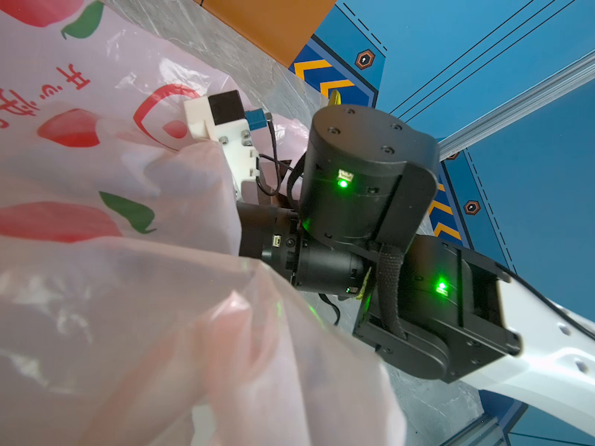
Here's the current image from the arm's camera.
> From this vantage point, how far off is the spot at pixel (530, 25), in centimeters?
Around 52.6 cm
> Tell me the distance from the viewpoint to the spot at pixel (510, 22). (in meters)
Around 0.521 m
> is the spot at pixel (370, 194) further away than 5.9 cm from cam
Yes
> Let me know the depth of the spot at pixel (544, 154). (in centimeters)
Around 64.8 cm
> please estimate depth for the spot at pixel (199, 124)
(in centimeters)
Around 19.4 cm
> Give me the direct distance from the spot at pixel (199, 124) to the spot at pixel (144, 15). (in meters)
Around 0.316 m
